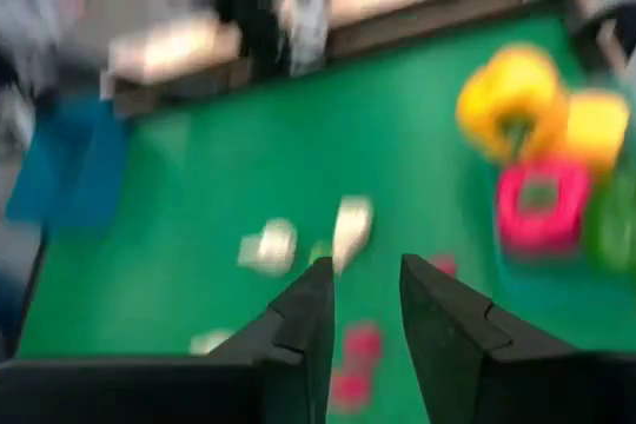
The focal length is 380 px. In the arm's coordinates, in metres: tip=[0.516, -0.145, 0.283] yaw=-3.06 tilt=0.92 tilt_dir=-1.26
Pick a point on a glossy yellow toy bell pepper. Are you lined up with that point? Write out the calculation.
Glossy yellow toy bell pepper: pixel (512, 92)
Spot straight below the gripper: (424, 384)
Error right in the picture ≈ 0.098 m
Error up in the picture ≈ 0.183 m
Picture right, in the arm's axes = (cos(yaw), sin(yaw)) = (cos(-3.06), sin(-3.06)) = (-0.997, -0.082)
Picture up, in the arm's axes = (-sin(yaw), cos(yaw)) = (0.082, -0.997)
Move = error right * picture right + error up * picture up = 0.098 * (-0.997, -0.082) + 0.183 * (0.082, -0.997) = (-0.083, -0.190) m
Goal = tip + move = (0.516, -0.145) + (-0.083, -0.190) = (0.433, -0.335) m
Length of the move = sqrt((-0.083)^2 + (-0.190)^2) = 0.207 m
Lined up (within 0.02 m)? 0.207 >= 0.02, so no
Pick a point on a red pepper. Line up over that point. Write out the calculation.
Red pepper: pixel (543, 187)
Spot straight below the gripper: (424, 384)
Error right in the picture ≈ 0.114 m
Error up in the picture ≈ 0.128 m
Picture right, in the arm's axes = (cos(yaw), sin(yaw)) = (cos(-3.06), sin(-3.06)) = (-0.997, -0.082)
Picture up, in the arm's axes = (-sin(yaw), cos(yaw)) = (0.082, -0.997)
Move = error right * picture right + error up * picture up = 0.114 * (-0.997, -0.082) + 0.128 * (0.082, -0.997) = (-0.103, -0.137) m
Goal = tip + move = (0.516, -0.145) + (-0.103, -0.137) = (0.413, -0.282) m
Length of the move = sqrt((-0.103)^2 + (-0.137)^2) = 0.171 m
Already lined up (within 0.02 m)? 0.171 >= 0.02, so no
